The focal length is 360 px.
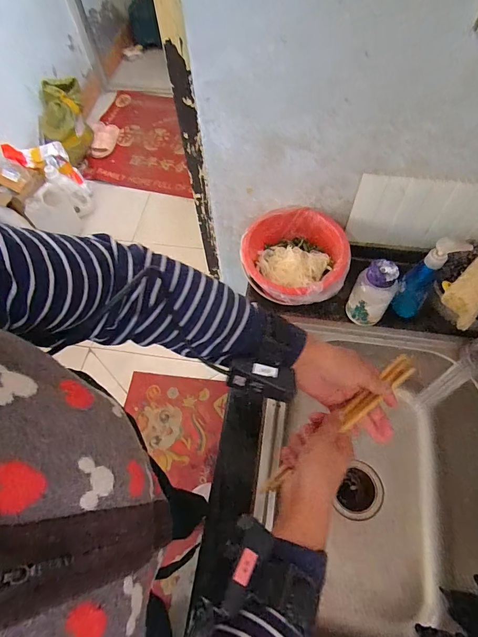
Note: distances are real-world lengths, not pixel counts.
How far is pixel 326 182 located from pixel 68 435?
547 millimetres

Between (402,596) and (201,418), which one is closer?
(402,596)

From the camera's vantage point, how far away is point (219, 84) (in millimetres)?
502

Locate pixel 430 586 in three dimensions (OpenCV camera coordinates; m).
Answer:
(0.340, 0.475, 0.633)

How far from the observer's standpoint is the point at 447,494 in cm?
64.5

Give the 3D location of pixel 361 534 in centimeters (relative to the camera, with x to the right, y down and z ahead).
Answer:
(23.7, 41.8, 69.1)

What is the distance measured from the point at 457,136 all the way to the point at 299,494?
0.508m

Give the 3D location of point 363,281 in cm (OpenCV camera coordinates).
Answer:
(21.3, -6.3, 61.2)

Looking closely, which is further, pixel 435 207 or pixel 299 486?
pixel 435 207

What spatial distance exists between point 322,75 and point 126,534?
0.549 m

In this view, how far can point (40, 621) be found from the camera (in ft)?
0.540

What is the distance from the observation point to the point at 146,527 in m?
0.259

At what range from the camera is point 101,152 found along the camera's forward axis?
6.729 ft

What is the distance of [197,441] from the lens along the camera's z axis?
1327mm

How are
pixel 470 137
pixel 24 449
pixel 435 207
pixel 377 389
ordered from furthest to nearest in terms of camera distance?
pixel 435 207, pixel 470 137, pixel 377 389, pixel 24 449

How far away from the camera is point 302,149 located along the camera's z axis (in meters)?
0.553

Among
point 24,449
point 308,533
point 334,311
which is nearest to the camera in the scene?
point 24,449

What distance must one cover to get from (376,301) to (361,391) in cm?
19.4

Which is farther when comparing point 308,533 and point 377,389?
point 377,389

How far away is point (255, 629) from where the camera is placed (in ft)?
0.914

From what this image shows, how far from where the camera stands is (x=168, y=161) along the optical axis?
2.032 m

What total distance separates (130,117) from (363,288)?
224.4 centimetres

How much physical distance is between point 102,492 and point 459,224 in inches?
26.32
